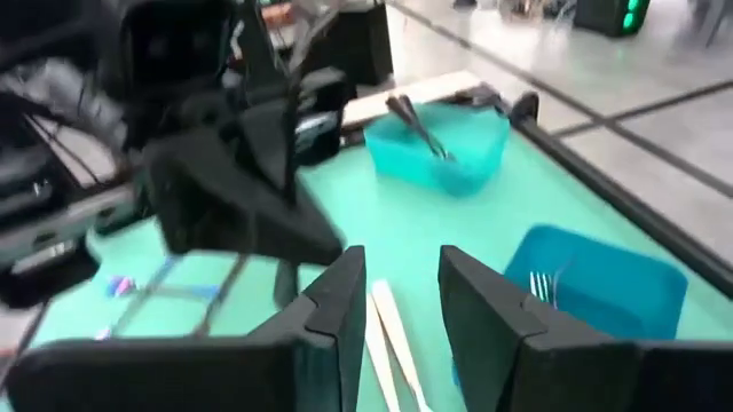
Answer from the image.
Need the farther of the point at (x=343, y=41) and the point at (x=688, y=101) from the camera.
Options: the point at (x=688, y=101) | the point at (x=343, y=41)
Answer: the point at (x=343, y=41)
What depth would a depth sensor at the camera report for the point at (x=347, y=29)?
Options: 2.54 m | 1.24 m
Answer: 2.54 m
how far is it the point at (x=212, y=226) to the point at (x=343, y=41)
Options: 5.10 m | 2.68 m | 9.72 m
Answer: 2.68 m
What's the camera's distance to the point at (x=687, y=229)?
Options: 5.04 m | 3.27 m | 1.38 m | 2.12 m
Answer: 1.38 m
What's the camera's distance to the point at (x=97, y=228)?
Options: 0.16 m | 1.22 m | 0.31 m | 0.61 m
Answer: 0.16 m
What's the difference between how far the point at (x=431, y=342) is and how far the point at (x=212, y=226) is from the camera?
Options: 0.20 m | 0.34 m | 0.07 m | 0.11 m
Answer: 0.20 m
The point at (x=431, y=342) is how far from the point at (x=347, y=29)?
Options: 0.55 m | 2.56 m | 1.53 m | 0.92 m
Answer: 2.56 m
